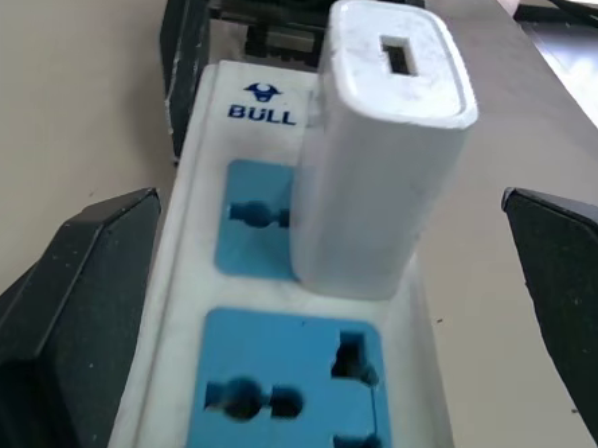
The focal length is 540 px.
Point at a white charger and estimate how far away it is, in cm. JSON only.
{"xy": [382, 159], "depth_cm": 8.7}
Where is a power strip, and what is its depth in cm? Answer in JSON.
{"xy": [253, 248], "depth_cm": 11.3}
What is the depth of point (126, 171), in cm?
17.3
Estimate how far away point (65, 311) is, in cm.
6.2
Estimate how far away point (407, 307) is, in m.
0.109
